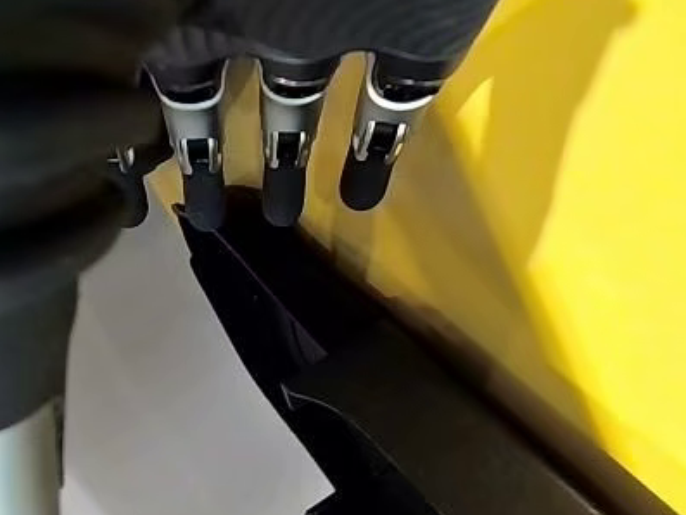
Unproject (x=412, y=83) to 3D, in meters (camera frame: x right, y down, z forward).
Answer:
(0.013, -0.035, 0.117)

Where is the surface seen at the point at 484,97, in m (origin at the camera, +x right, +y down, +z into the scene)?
(0.034, -0.038, 0.145)

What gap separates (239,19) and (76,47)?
3.1 cm

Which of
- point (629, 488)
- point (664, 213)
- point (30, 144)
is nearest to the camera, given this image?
point (30, 144)

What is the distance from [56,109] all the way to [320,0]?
0.140ft

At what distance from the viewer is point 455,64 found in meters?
0.112

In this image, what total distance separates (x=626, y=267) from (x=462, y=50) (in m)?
0.070

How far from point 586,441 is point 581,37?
0.125m

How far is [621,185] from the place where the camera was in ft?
0.428

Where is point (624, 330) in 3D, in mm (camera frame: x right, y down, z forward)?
(70, 19, 150)

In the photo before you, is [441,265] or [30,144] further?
[441,265]

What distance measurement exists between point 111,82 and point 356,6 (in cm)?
3.9

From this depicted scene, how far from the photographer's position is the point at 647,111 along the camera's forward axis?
0.119m

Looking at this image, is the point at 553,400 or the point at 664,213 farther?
the point at 553,400

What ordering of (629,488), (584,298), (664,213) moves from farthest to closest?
(629,488) → (584,298) → (664,213)

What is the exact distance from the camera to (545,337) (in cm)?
17.4

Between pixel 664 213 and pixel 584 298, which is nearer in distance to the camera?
pixel 664 213

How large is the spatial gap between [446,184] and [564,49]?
2.07 inches

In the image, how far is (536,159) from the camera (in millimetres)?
143

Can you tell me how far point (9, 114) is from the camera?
0.145ft

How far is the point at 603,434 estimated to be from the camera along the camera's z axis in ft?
0.582

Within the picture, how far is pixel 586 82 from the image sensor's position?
0.409 ft

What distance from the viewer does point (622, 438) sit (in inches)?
6.75
